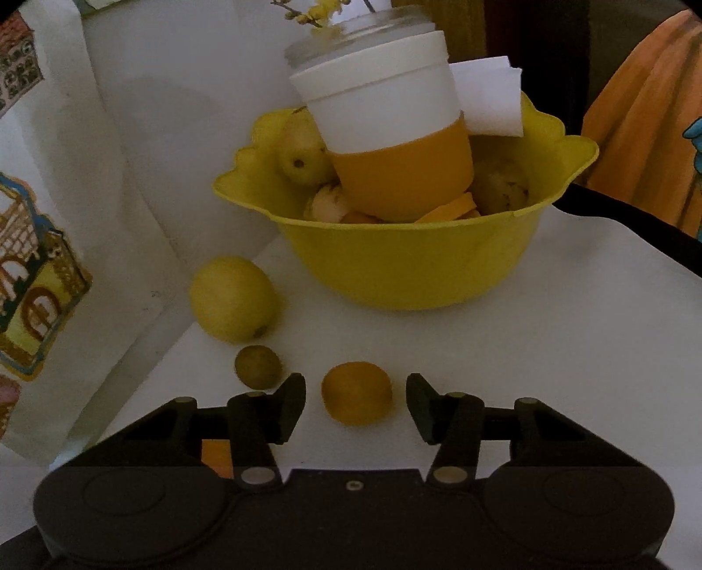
1. checking depth order, pixel <315, 167> or the white-and-orange cup at <390, 145> nearer the camera? Tell me briefly.
The white-and-orange cup at <390, 145> is nearer.
2. checking depth order, pixel <568, 447> or the yellow bowl at <408, 263> nearer the camera? Tell me briefly.
Pixel <568, 447> is nearer.
3. checking depth order, pixel <317, 62> or pixel <562, 375> nearer the camera? Tell me briefly.
Pixel <317, 62> is nearer.
4. checking depth order, pixel <180, 358> or pixel <242, 420> nearer the camera? Tell me briefly.
Pixel <242, 420> is nearer.
5. Less than 40 cm from the camera: is that where pixel <513, 144> is? True or false?
True.
6. Please determine how far apart the white-and-orange cup at <390, 145> and the yellow bowl at <408, 263> are. (in cm) Tell me briefly.
Close to 5.8 cm.
7. Estimate the real-world distance between pixel <242, 420> and pixel <562, 375>. (in cm) Tell me briefly.
Straight line: 17.1 cm.
8. What's the straight distance from pixel <568, 447> over to pixel <315, 167> (cm)? Tell me briefly.
Looks like 20.0 cm.
